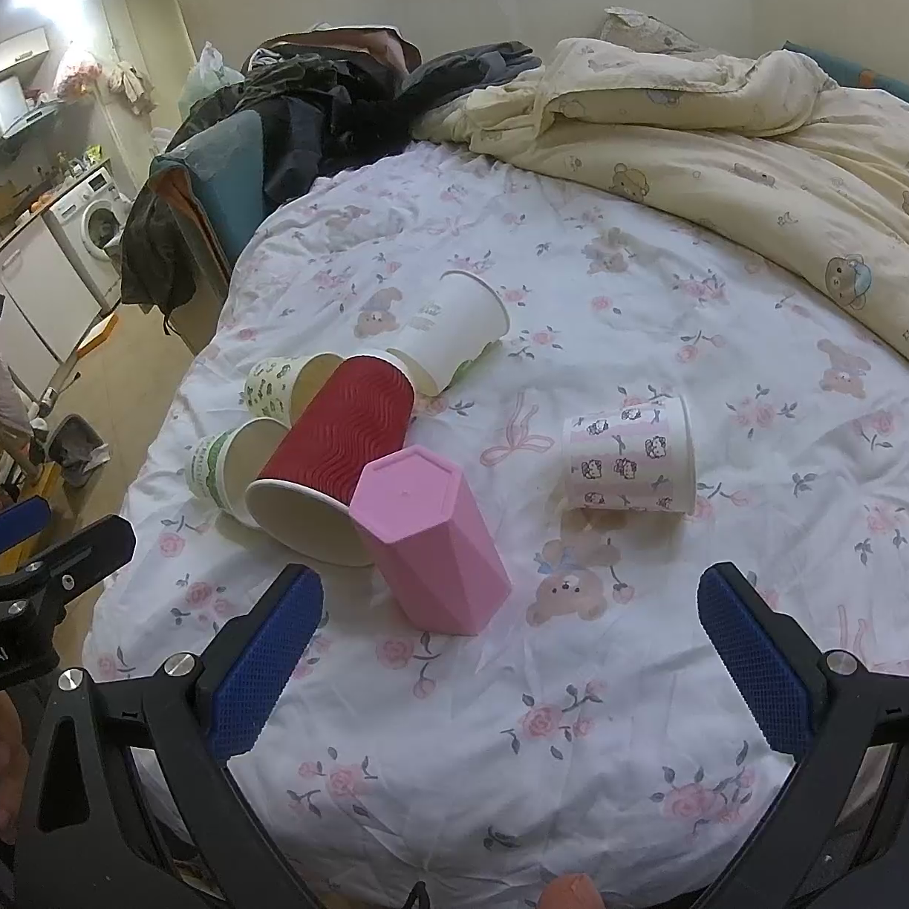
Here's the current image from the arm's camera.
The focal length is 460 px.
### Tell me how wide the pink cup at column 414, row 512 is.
52 mm

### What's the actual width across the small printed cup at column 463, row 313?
55 mm

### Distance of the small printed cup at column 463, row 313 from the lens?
322 mm

